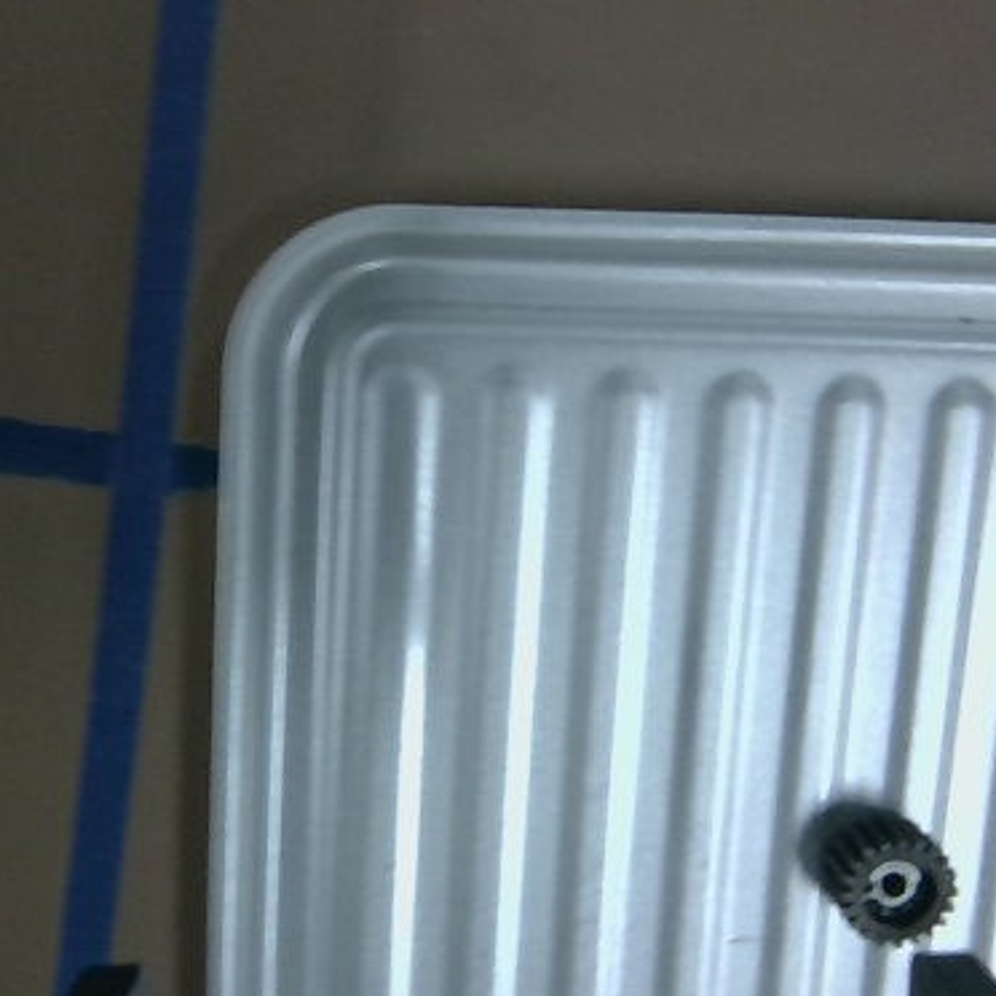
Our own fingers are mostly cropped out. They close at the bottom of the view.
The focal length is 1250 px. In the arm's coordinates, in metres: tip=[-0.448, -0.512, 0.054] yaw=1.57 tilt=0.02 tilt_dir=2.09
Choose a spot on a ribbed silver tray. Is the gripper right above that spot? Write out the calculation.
Ribbed silver tray: at (269, 702)
Where the gripper would land: (491, 832)
Offset right in the image ≈ -0.038 m
Offset up in the image ≈ 0.025 m
Image right, in the arm's axes = (cos(yaw), sin(yaw)) = (cos(1.57), sin(1.57)) = (0.001, 1.000)
Image up, in the arm's axes = (-sin(yaw), cos(yaw)) = (-1.000, 0.001)
Move = offset right * image right + offset up * image up = -0.038 * (0.001, 1.000) + 0.025 * (-1.000, 0.001) = (-0.025, -0.038) m
Goal = tip + move = (-0.448, -0.512) + (-0.025, -0.038) = (-0.473, -0.550) m
Length of the move = sqrt((-0.025)^2 + (-0.038)^2) = 0.045 m
Lined up (within 0.02 m)? 0.045 >= 0.02, so no
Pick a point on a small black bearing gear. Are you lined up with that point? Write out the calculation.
Small black bearing gear: at (882, 874)
Where the gripper would land: (491, 832)
Offset right in the image ≈ 0.068 m
Offset up in the image ≈ -0.009 m
Image right, in the arm's axes = (cos(yaw), sin(yaw)) = (cos(1.57), sin(1.57)) = (0.001, 1.000)
Image up, in the arm's axes = (-sin(yaw), cos(yaw)) = (-1.000, 0.001)
Move = offset right * image right + offset up * image up = 0.068 * (0.001, 1.000) + (-0.009) * (-1.000, 0.001) = (0.009, 0.068) m
Goal = tip + move = (-0.448, -0.512) + (0.009, 0.068) = (-0.439, -0.444) m
Length of the move = sqrt(0.009^2 + 0.068^2) = 0.069 m
Lined up (within 0.02 m)? 0.069 >= 0.02, so no
